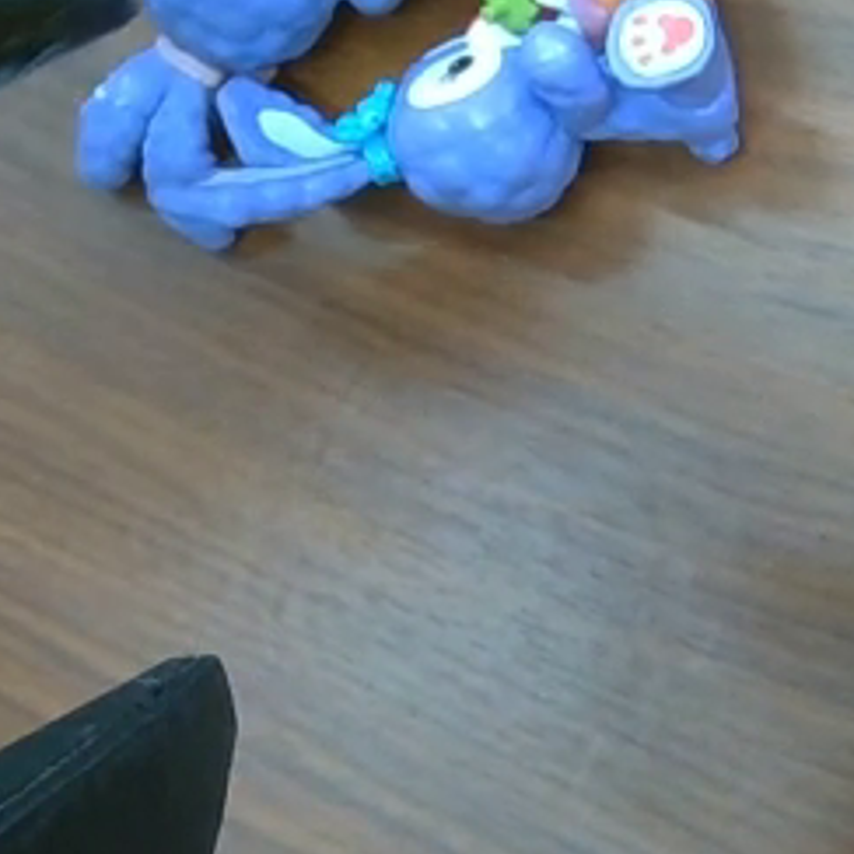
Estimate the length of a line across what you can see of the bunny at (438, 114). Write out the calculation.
Real size ~ 2.5 cm
Edge pixels: (427, 52), (456, 214)
Size in the image = sqrt((456 - 427)**2 + (214 - 52)**2) = 165 px
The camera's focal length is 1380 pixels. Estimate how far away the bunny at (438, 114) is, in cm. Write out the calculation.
Distance from the camera = focal length * real size / size in the image = 1380 * 2.5 / 165 = 20.9 cm
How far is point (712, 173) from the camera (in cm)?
22.7
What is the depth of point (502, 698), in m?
0.239
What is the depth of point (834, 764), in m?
0.220
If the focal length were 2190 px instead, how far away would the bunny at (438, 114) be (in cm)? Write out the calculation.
Distance from the camera = focal length * real size / size in the image = 2190 * 2.5 / 165 = 33.2 cm
